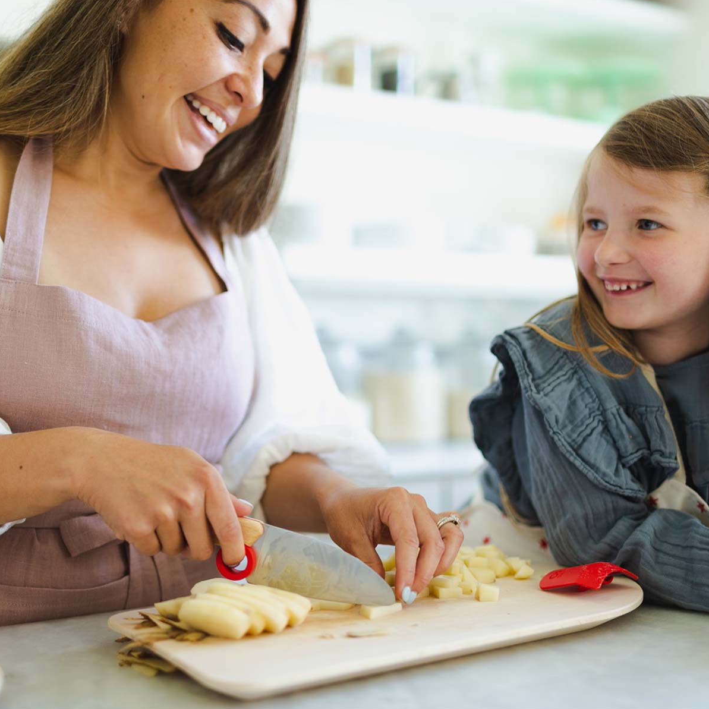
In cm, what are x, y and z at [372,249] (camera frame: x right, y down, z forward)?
(5, -31, 248)

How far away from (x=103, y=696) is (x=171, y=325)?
52 centimetres

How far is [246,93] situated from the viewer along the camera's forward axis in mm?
1086

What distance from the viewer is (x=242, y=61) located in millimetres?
1073

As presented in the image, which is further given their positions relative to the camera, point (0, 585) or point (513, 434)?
point (513, 434)

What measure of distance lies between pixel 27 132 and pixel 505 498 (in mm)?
800

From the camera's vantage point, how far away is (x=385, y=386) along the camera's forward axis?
8.54 ft

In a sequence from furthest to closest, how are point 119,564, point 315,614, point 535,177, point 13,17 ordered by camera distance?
point 535,177 → point 13,17 → point 119,564 → point 315,614

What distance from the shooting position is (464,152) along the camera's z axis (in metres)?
2.98

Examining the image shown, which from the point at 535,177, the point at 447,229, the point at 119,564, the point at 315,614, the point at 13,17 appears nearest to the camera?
the point at 315,614

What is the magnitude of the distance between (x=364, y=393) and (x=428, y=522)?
1.80m

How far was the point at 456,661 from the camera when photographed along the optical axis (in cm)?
74

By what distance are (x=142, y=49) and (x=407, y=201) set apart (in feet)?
6.27

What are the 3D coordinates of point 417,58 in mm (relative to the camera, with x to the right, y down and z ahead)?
(204, -959, 2692)

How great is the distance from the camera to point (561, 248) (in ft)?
9.41

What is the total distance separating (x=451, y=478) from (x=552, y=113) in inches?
54.5

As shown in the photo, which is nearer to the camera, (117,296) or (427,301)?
(117,296)

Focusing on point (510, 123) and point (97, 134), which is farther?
point (510, 123)

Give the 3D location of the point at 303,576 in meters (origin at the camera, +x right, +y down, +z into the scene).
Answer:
(-0.05, 0.22, 0.81)

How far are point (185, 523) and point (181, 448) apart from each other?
69 millimetres

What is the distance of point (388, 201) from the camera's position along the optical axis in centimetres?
288

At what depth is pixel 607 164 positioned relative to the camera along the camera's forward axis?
106cm

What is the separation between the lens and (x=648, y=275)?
1.03 m
